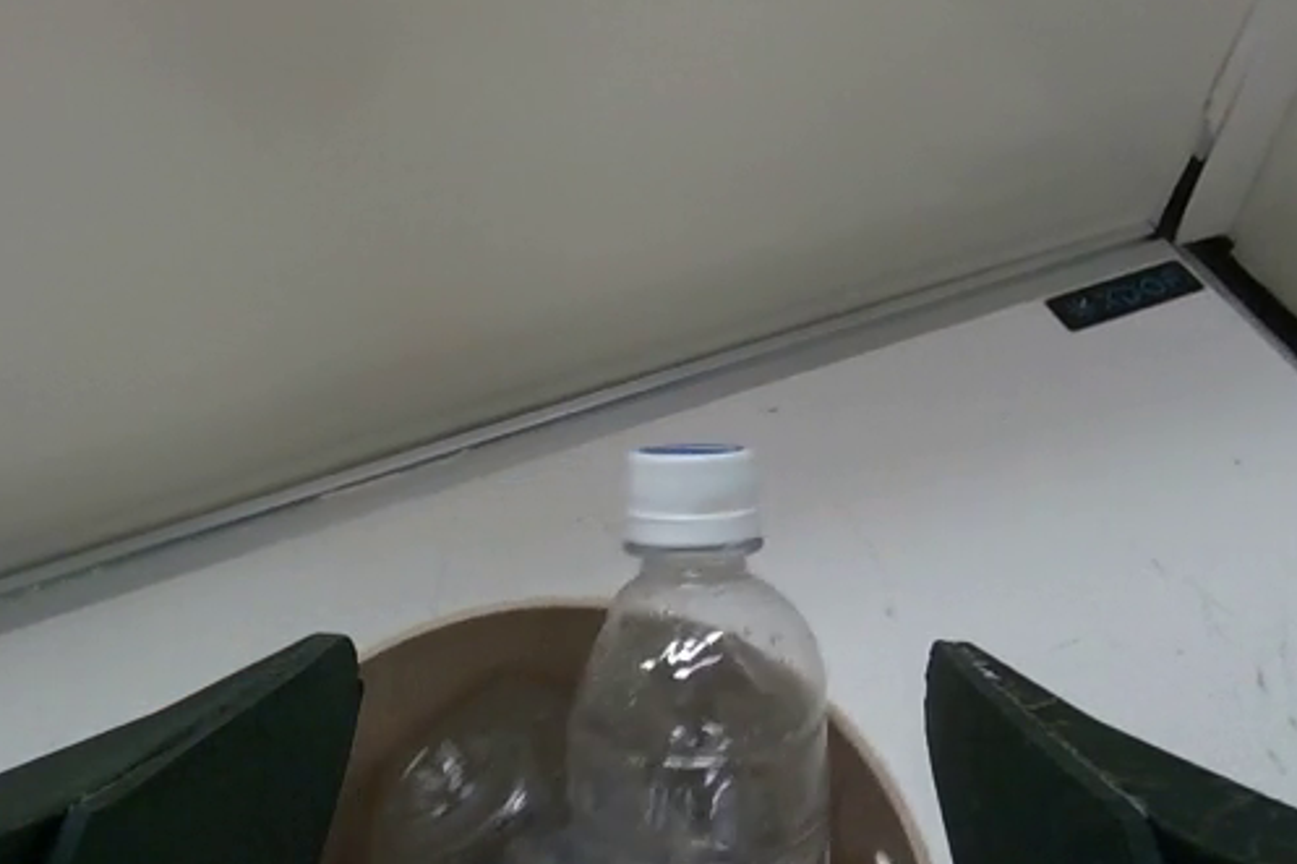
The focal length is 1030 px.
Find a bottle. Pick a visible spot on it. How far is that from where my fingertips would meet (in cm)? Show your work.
Where the fingertips would meet: at (634, 663), depth ≈ 14.9 cm
Bottle: at (700, 786), depth ≈ 24.1 cm
Forward = object depth − fingertip depth = 24.1 − 14.9 = 9.2 cm
Right of the fingertips ≈ 1.2 cm
Down from the fingertips ≈ 3.9 cm
Total distance = √(forward² + right² + down²) = √(9.2² + 1.2² + 3.9²) = 10.1 cm
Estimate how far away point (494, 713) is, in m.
0.30
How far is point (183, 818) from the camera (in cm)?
10.0
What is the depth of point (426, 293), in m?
0.56
